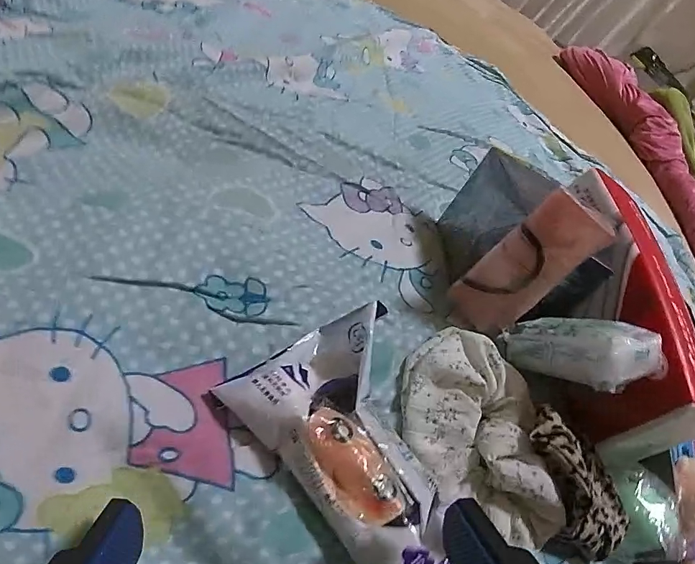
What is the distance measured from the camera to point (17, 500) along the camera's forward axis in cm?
9.1

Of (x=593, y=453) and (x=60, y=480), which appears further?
(x=593, y=453)

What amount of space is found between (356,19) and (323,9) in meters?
0.04

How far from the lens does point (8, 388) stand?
0.352 ft

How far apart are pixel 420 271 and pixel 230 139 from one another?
0.13 m

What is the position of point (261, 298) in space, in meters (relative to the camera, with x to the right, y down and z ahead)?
(-0.035, 0.006, 0.177)

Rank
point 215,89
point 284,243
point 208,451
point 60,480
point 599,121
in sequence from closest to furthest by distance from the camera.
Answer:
point 60,480, point 208,451, point 284,243, point 215,89, point 599,121

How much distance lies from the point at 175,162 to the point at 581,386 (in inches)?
9.87

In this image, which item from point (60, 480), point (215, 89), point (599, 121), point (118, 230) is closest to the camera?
point (60, 480)

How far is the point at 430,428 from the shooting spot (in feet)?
0.58

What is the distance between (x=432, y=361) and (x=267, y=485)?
0.09m

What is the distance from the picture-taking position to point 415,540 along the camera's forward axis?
0.12m

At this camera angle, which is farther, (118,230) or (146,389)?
(118,230)

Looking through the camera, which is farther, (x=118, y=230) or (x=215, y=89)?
(x=215, y=89)

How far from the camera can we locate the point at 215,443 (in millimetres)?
136

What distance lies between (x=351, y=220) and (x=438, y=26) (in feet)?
1.73

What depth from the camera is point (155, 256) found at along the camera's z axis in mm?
164

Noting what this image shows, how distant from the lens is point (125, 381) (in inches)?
5.20

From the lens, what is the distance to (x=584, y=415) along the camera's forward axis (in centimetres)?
22.4

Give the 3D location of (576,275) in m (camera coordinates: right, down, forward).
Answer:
(0.134, -0.010, 0.236)

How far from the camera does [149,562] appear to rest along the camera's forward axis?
0.10 metres

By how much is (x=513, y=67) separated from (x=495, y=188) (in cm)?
59.0

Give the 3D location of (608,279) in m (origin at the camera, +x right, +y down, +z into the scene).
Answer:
(0.161, -0.011, 0.239)
